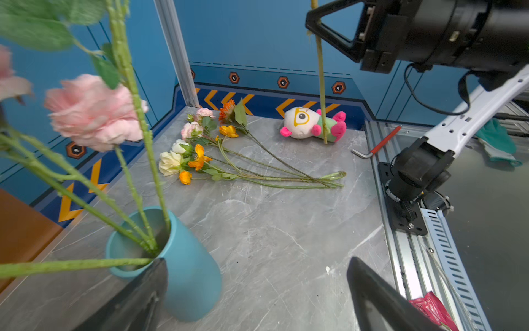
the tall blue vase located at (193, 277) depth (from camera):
0.24 m
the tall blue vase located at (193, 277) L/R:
Left
